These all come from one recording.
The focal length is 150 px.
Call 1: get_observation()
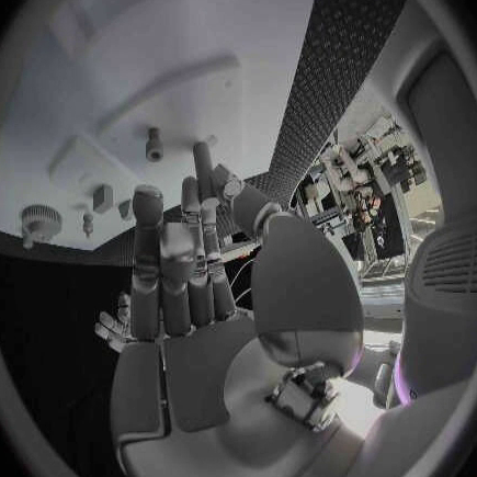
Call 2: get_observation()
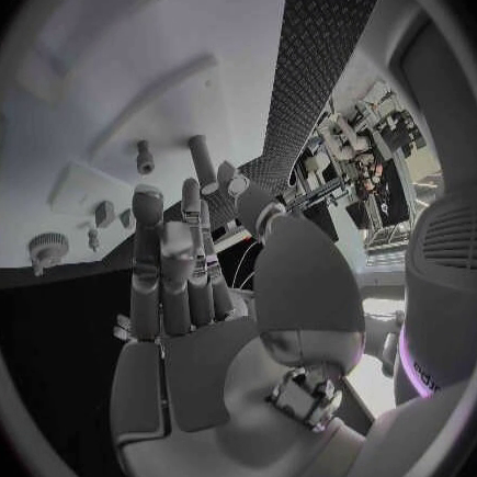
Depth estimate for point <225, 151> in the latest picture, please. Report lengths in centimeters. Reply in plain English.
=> Seen from the camera, point <225, 151> in the latest picture lies at a depth of 17.0 centimetres.
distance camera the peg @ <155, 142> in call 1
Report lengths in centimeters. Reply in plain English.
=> The photo places the peg @ <155, 142> in call 1 at a depth of 8.5 centimetres.
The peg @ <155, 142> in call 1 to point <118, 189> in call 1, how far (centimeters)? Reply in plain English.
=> distance from the peg @ <155, 142> in call 1 to point <118, 189> in call 1 is roughly 8.3 centimetres
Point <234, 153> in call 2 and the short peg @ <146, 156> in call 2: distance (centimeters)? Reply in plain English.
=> The distance of point <234, 153> in call 2 from the short peg @ <146, 156> in call 2 is about 12.1 centimetres.
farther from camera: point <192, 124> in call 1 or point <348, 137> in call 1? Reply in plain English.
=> Out of point <192, 124> in call 1 and point <348, 137> in call 1, the one further from the camera is point <348, 137> in call 1.
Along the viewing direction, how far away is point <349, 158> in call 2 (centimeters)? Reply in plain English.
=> Point <349, 158> in call 2 has a depth from the camera of 172.5 centimetres.
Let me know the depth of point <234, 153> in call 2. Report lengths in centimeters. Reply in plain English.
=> The distance from the camera to point <234, 153> in call 2 is 18.2 centimetres.
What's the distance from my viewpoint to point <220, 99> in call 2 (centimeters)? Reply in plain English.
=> The photo places point <220, 99> in call 2 at a depth of 9.8 centimetres.
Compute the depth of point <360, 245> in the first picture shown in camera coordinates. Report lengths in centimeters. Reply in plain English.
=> In camera coordinates, point <360, 245> in the first picture shown has a depth of 209.1 centimetres.
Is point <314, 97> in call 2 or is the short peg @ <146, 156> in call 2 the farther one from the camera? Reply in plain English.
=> Measured from the camera, the farther of point <314, 97> in call 2 and the short peg @ <146, 156> in call 2 is point <314, 97> in call 2.
